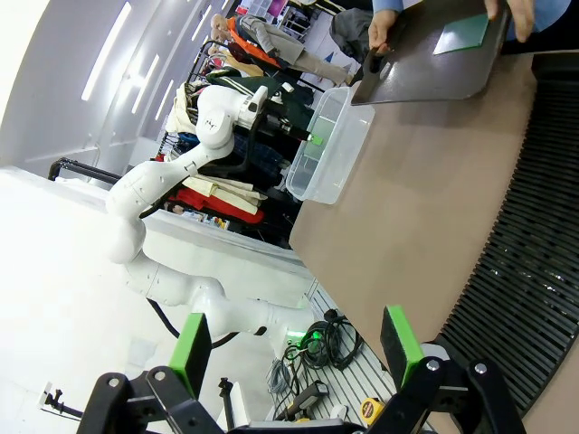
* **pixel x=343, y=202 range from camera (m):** 0.847
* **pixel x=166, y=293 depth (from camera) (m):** 0.871
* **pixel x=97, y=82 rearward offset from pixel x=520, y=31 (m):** 2.546
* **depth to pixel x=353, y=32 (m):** 1.822
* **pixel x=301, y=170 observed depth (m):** 0.969
